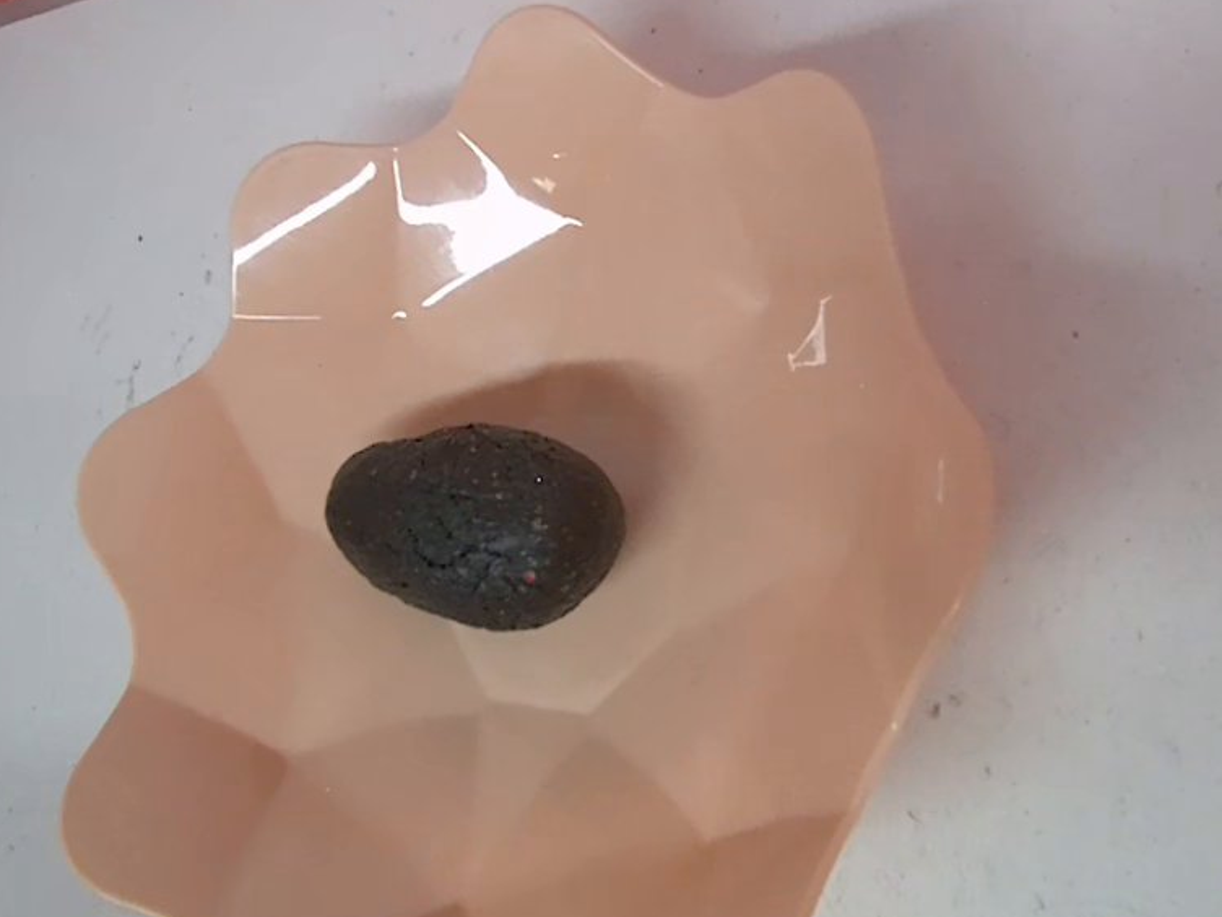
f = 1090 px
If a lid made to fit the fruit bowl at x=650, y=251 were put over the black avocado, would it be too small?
No
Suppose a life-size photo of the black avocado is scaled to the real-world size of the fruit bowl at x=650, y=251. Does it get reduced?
No
